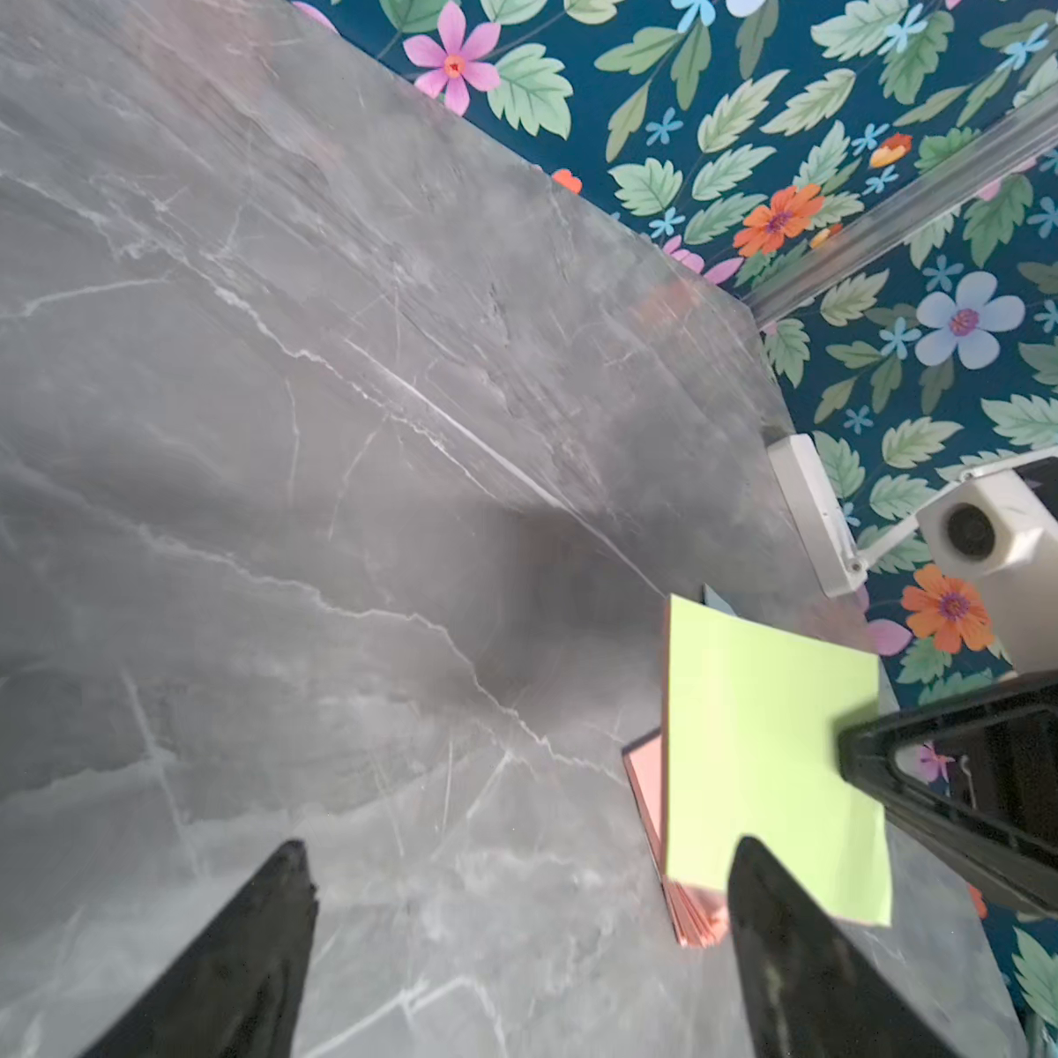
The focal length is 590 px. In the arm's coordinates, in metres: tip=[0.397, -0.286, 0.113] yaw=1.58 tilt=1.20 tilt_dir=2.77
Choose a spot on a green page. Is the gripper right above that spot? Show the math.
Green page: at (763, 689)
Spot straight below the gripper: (280, 897)
Gap right in the picture ≈ 0.094 m
Gap up in the picture ≈ 0.050 m
Picture right, in the arm's axes = (cos(yaw), sin(yaw)) = (cos(1.58), sin(1.58)) = (-0.009, 1.000)
Picture up, in the arm's axes = (-sin(yaw), cos(yaw)) = (-1.000, -0.009)
Move = gap right * picture right + gap up * picture up = 0.094 * (-0.009, 1.000) + 0.050 * (-1.000, -0.009) = (-0.051, 0.094) m
New position = tip + move = (0.397, -0.286) + (-0.051, 0.094) = (0.346, -0.192) m
Distance to move = sqrt((-0.051)^2 + 0.094^2) = 0.107 m
Lined up (within 0.02 m)? 0.107 >= 0.02, so no
